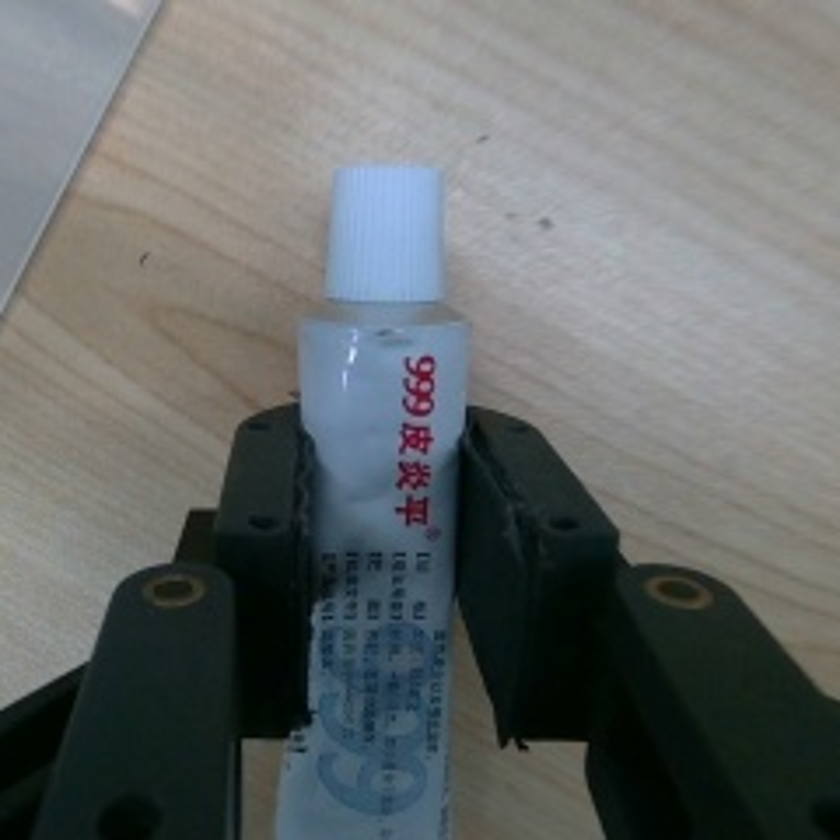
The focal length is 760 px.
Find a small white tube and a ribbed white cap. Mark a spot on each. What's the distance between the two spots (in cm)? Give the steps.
Small white tube: at (383, 341), depth ~ 8.4 cm
Ribbed white cap: at (386, 197), depth ~ 8.7 cm
Offset in the image plane ~ 1.7 cm
Depth offset = 8.7 - 8.4 = 0.3 cm
Distance = sqrt(offset in the image plane**2 + depth offset**2) = sqrt(1.7**2 + 0.3**2) = 1.7 cm
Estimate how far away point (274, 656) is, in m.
0.077
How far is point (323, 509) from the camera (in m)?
0.089
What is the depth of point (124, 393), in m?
0.122
